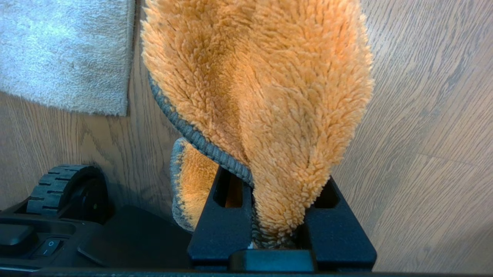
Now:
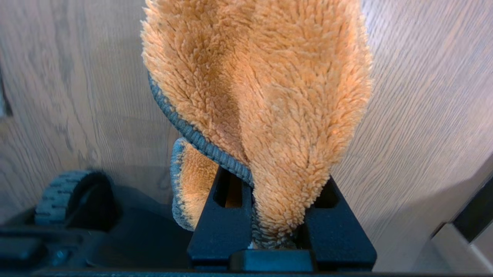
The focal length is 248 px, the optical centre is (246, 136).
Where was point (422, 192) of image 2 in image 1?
out of view
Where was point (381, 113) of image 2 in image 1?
out of view
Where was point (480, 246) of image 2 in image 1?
out of view
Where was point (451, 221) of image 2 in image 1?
out of view
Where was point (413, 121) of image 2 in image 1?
out of view
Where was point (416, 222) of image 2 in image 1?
out of view
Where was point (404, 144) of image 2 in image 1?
out of view
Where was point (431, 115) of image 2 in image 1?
out of view
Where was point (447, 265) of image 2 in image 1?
out of view
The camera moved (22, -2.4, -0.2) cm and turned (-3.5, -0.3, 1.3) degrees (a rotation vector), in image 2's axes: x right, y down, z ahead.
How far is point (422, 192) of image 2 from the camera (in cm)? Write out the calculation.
Same point in image 1: out of view, so can't triangulate
Estimated depth ≈ 49.3 cm
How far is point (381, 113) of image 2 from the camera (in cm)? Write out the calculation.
Same point in image 1: out of view, so can't triangulate
Estimated depth ≈ 42.2 cm
